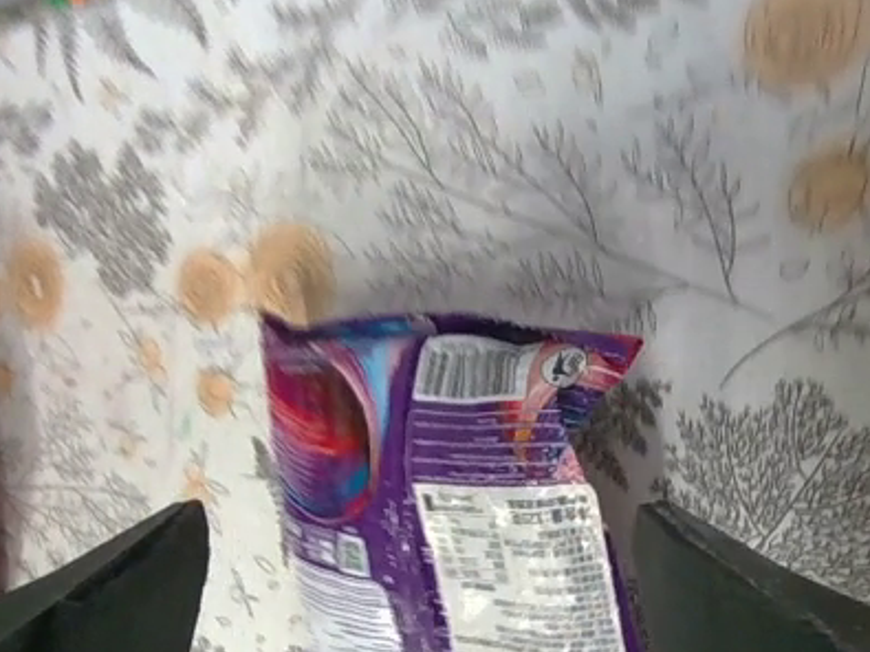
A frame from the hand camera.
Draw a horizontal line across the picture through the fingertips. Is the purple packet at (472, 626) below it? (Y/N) Y.
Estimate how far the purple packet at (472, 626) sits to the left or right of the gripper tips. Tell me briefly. 15 millimetres right.
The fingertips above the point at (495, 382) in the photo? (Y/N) N.
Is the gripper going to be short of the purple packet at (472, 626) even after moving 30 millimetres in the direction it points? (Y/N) N
